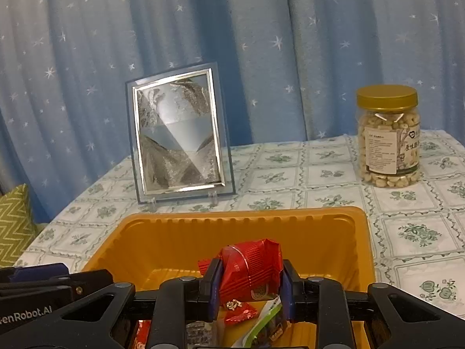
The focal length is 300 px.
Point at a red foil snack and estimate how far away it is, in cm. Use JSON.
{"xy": [252, 265], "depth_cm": 12.6}
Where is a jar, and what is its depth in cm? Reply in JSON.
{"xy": [387, 117], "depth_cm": 36.7}
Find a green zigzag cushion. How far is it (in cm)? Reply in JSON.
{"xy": [4, 233], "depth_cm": 70.7}
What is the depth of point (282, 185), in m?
0.481
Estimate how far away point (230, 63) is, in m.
0.656
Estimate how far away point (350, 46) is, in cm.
60.0
